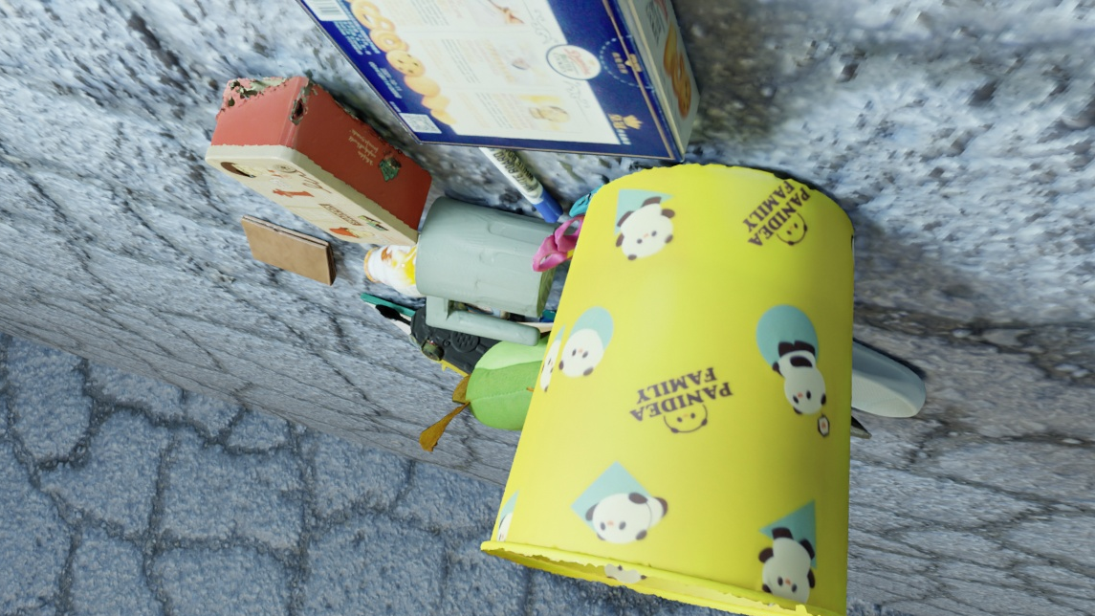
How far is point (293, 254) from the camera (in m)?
0.985
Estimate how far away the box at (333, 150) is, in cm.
66.0
